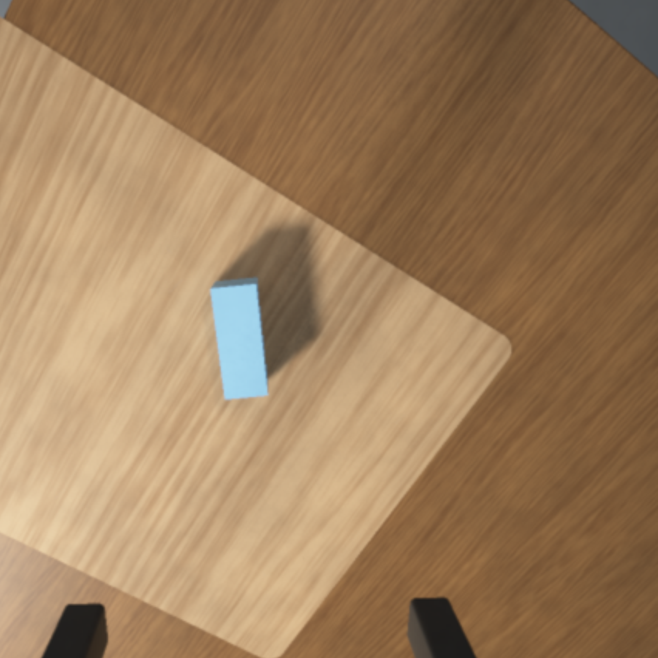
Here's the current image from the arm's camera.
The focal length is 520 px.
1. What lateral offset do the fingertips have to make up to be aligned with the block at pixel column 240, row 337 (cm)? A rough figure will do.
1 centimeter left
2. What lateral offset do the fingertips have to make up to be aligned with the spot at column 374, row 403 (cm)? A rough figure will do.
8 centimeters right
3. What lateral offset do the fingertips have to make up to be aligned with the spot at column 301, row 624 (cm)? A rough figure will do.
3 centimeters right
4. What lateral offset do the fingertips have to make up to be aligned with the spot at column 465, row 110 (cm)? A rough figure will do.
12 centimeters right
